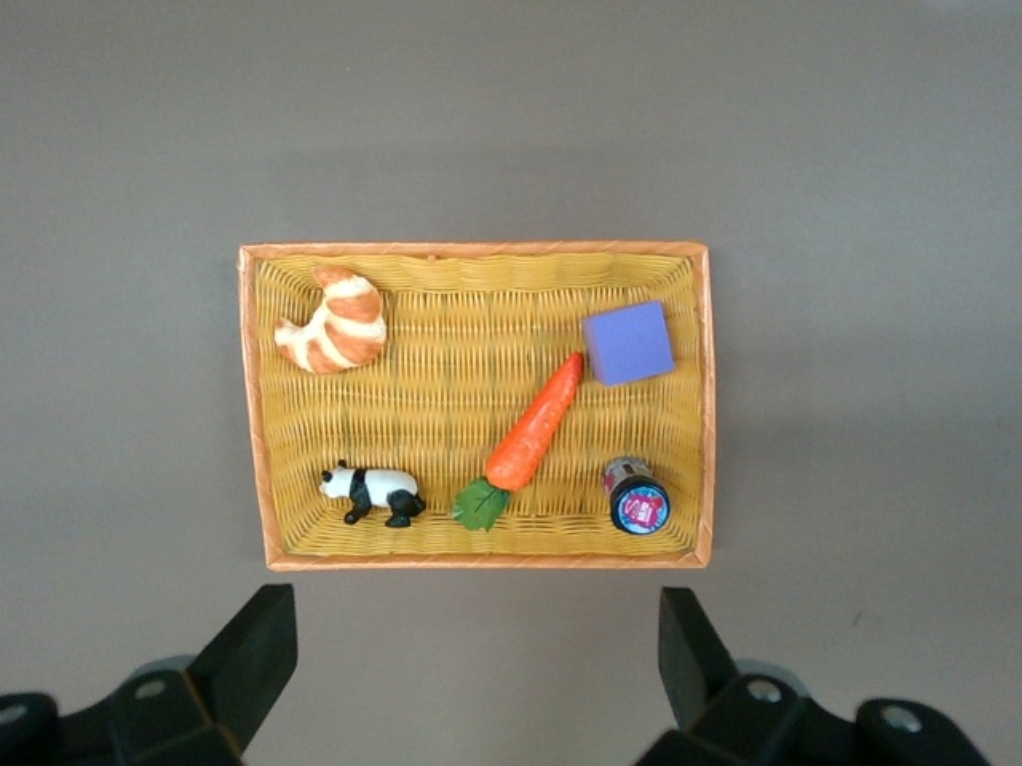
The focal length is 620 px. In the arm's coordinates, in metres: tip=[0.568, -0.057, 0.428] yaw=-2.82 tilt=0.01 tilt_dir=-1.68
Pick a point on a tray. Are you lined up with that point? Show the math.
Tray: at (257, 399)
Going straight down, the gripper lands at: (504, 418)
Gap right in the image ≈ -0.213 m
Gap up in the image ≈ 0.027 m
Image right, in the arm's axes = (cos(yaw), sin(yaw)) = (cos(-2.82), sin(-2.82)) = (-0.949, -0.316)
Image up, in the arm's axes = (-sin(yaw), cos(yaw)) = (0.316, -0.949)
Move = gap right × image right + gap up × image up = -0.213 × (-0.949, -0.316) + 0.027 × (0.316, -0.949) = (0.211, 0.042) m
New position = tip + move = (0.568, -0.057) + (0.211, 0.042) = (0.779, -0.015) m
Length of the move = √(0.211² + 0.042²) = 0.215 m
Lined up (within 0.02 m)? 0.215 ≥ 0.02, so no
